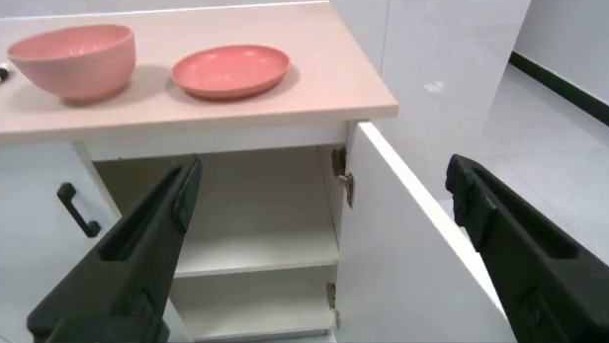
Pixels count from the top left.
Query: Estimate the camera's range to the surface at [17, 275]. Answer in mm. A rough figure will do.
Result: 552 millimetres
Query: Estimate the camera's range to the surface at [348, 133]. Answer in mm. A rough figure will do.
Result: 426 millimetres
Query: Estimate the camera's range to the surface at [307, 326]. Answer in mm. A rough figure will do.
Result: 809 millimetres
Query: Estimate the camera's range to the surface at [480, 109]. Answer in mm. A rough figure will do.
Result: 1131 millimetres
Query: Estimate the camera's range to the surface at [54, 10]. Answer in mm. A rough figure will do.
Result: 809 millimetres
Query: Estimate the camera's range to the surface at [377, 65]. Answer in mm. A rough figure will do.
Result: 986 millimetres
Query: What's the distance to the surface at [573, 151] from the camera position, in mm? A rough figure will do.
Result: 1448 millimetres
